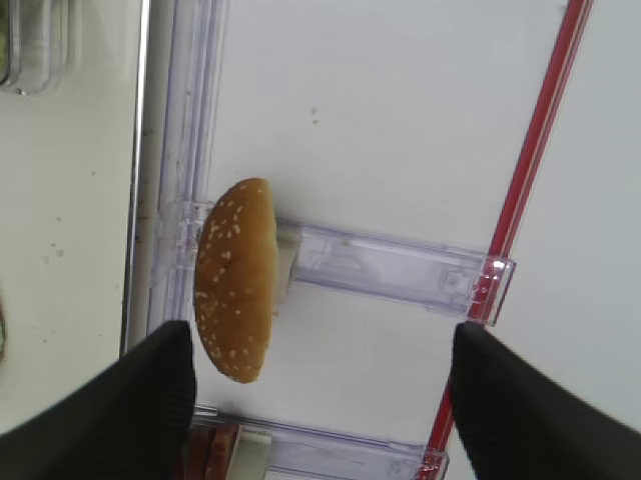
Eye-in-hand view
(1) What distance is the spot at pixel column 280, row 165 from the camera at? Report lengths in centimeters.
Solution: 24.8 centimeters
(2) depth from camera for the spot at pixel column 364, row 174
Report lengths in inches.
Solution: 9.8 inches
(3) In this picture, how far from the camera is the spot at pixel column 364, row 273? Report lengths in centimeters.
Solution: 26.5 centimeters
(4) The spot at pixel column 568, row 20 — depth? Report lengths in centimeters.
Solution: 22.4 centimeters
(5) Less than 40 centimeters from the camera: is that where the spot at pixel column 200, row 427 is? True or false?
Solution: True
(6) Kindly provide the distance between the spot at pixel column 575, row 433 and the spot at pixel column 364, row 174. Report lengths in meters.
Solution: 0.185 meters
